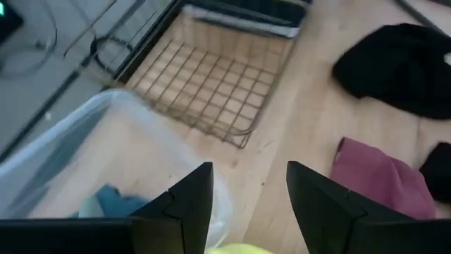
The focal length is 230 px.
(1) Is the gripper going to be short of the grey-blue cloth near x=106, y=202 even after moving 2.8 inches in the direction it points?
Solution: yes
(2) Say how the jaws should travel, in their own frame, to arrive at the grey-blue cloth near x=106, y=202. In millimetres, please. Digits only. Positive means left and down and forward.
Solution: [+163, +129, +140]
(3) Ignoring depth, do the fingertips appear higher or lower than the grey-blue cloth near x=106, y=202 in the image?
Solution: higher
